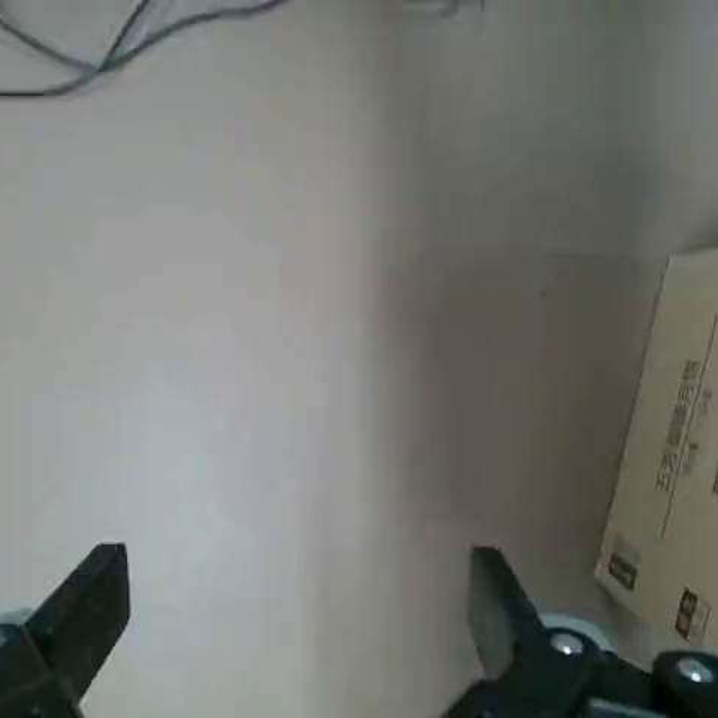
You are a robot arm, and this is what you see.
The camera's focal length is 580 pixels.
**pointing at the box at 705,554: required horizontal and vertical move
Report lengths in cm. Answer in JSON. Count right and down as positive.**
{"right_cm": 29.3, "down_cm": 13.1}

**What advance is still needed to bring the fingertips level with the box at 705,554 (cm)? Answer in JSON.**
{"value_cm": 28.3}

